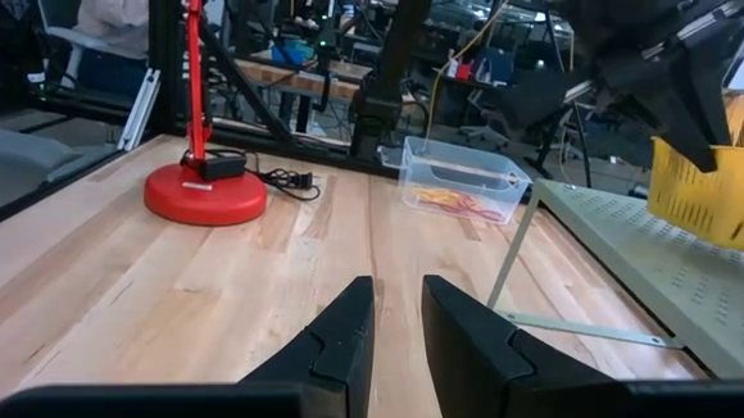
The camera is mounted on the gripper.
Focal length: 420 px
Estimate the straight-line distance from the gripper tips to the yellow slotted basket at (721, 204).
about 24.4 cm
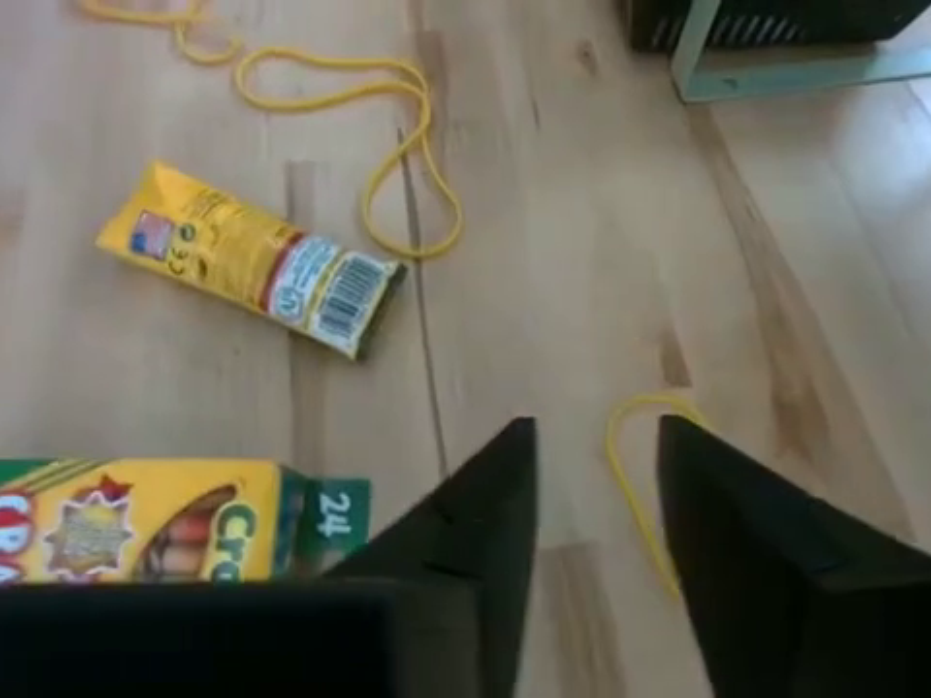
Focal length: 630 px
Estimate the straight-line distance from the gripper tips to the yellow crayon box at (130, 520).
about 13.4 cm
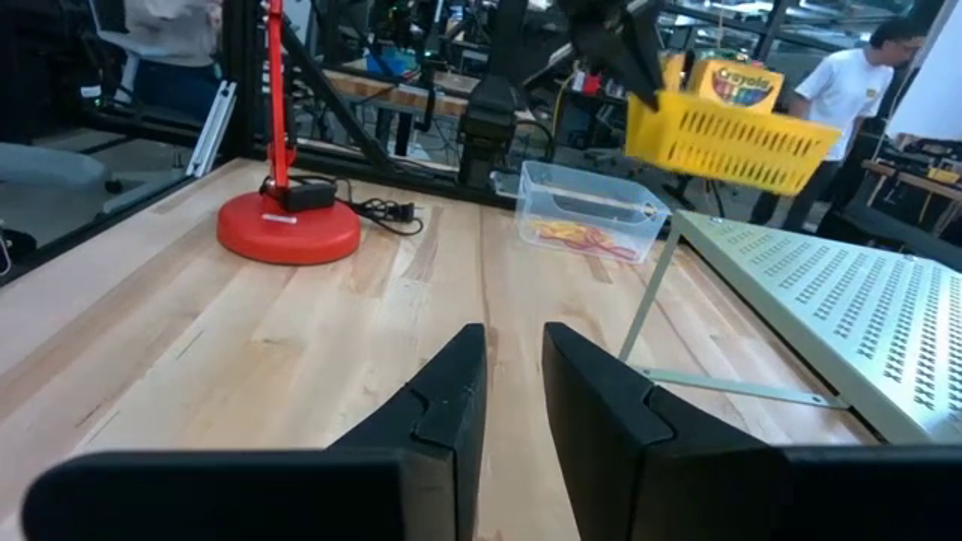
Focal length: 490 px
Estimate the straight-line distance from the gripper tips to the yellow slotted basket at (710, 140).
about 34.7 cm
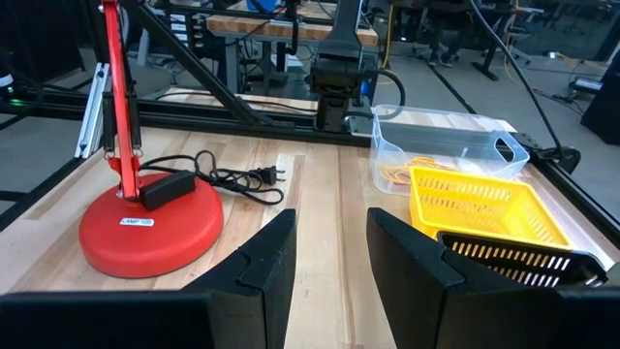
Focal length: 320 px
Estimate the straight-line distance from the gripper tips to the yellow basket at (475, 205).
about 36.9 cm
